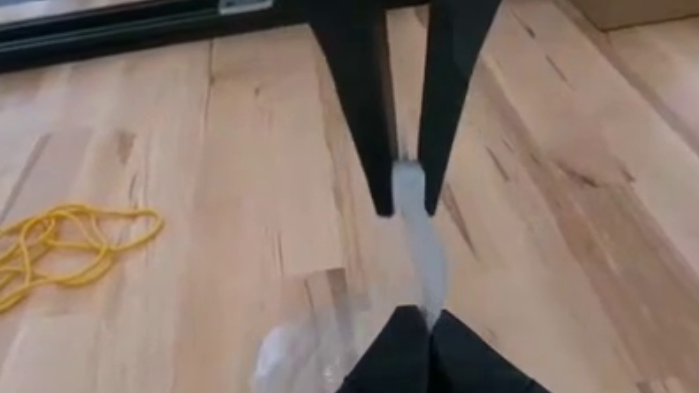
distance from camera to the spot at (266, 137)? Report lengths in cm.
The spot at (266, 137) sits about 41.5 centimeters away.
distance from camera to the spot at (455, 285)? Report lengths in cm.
The spot at (455, 285) sits about 28.9 centimeters away.
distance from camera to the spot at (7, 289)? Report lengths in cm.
The spot at (7, 289) sits about 32.9 centimeters away.
